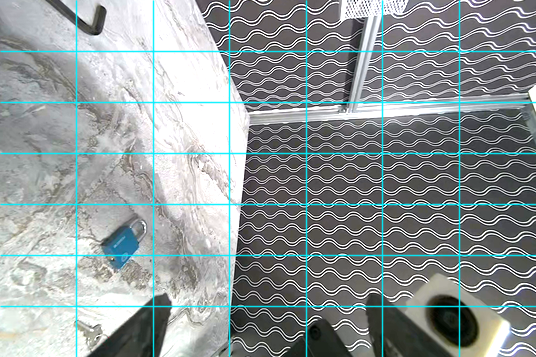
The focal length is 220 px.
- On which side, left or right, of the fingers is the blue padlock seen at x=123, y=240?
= left
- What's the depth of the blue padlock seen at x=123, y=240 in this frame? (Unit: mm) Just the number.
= 276
